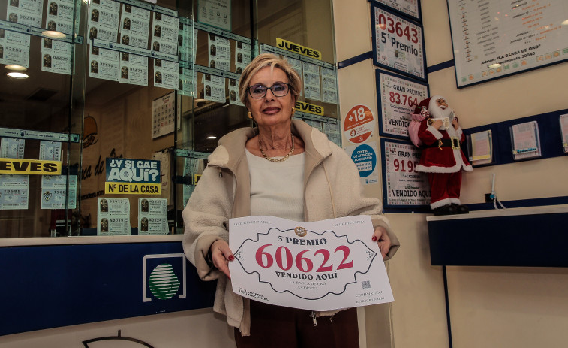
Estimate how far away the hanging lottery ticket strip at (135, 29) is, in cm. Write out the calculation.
Opposite edges: (134, 6), (134, 46)
Physical span ≈ 20.9 cm
Span in pixels = 46 − 6 = 40 px
Focal length ≈ 410 px
Depth = focal length × physical span / span in pixels = 410 × 20.9 / 40 = 214.2 cm
